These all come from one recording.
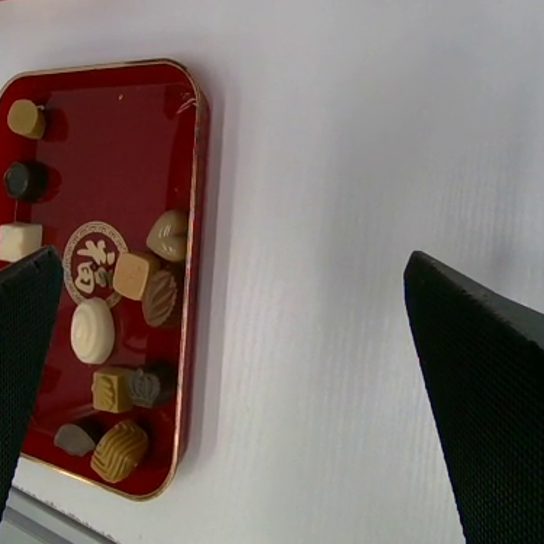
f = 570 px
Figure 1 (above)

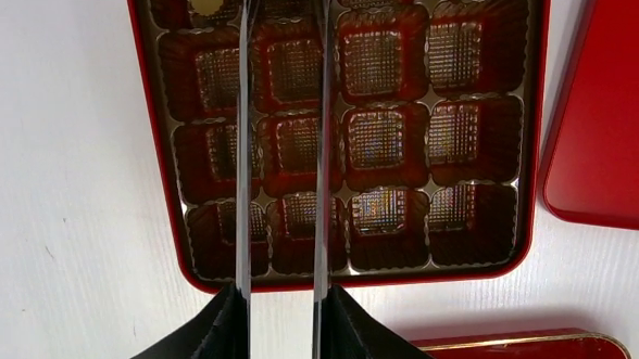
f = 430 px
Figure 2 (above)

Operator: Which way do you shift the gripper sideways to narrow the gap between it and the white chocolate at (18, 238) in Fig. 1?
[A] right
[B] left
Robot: B
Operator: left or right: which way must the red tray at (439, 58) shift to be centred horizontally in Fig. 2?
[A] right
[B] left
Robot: B
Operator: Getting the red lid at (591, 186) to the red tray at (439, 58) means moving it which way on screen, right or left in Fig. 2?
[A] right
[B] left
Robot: B
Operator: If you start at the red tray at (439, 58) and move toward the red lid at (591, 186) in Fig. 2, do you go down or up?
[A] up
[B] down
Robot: B
